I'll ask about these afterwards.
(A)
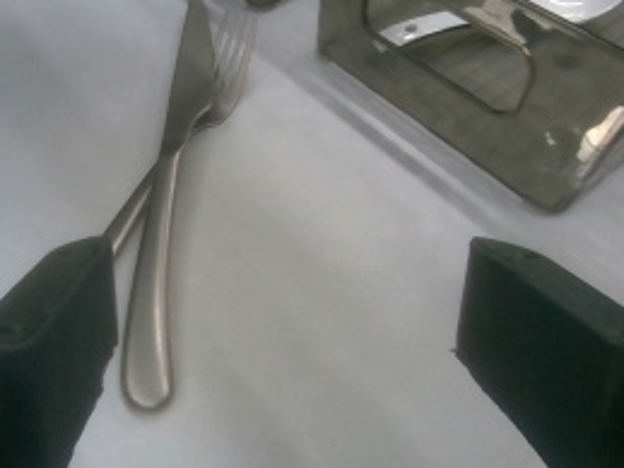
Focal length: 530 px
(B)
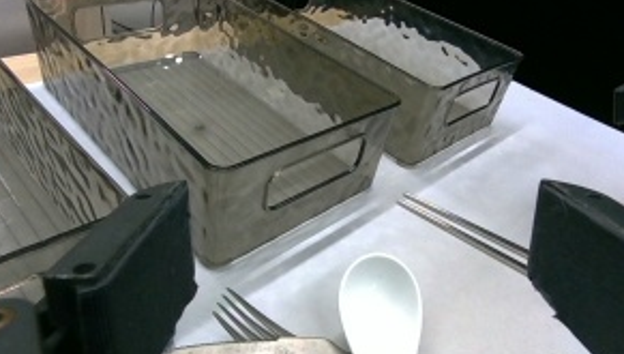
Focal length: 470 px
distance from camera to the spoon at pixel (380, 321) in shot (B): 23.3 centimeters
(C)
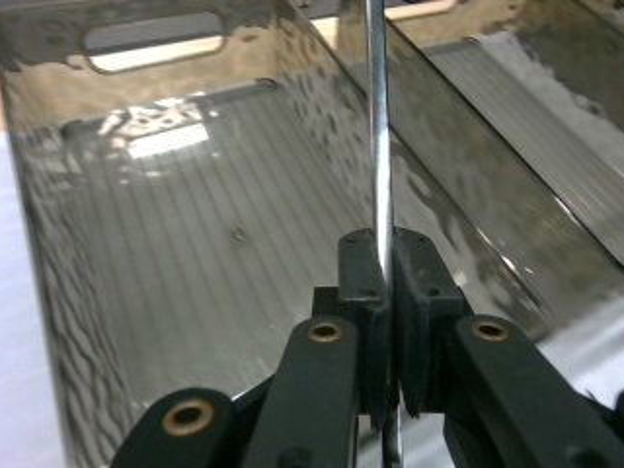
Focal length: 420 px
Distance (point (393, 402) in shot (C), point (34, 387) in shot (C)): 18.1 centimeters
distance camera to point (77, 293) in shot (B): 6.5 centimeters
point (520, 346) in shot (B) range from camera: 26.6 centimeters
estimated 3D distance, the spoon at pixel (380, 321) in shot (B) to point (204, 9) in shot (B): 34.7 centimeters
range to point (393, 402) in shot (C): 8.4 centimeters
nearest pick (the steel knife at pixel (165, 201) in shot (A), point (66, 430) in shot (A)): point (66, 430) in shot (A)
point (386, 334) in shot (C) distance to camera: 7.8 centimeters
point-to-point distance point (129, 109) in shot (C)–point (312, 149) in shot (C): 12.8 centimeters
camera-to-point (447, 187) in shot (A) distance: 23.9 centimeters
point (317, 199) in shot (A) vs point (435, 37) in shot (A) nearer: point (317, 199) in shot (A)
